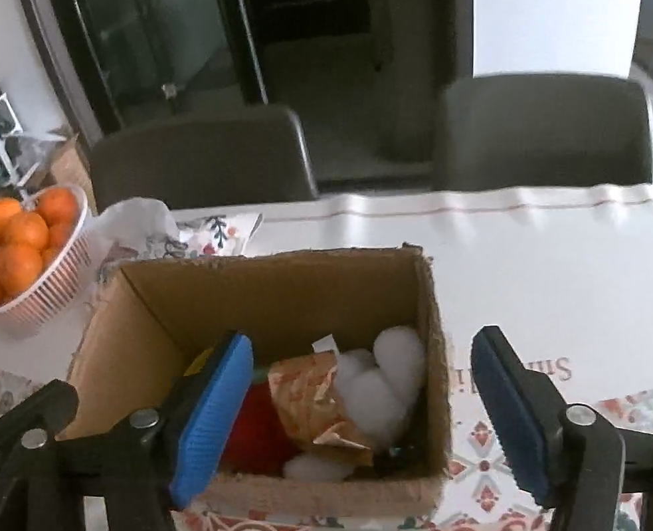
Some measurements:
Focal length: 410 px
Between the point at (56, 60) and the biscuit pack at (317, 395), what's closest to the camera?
the biscuit pack at (317, 395)
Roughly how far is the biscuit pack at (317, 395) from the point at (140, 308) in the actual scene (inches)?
about 6.8in
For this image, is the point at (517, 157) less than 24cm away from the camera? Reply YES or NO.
NO
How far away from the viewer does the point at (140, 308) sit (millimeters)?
about 318mm
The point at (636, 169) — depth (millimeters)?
about 487mm
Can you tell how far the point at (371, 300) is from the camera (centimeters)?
about 28.5cm
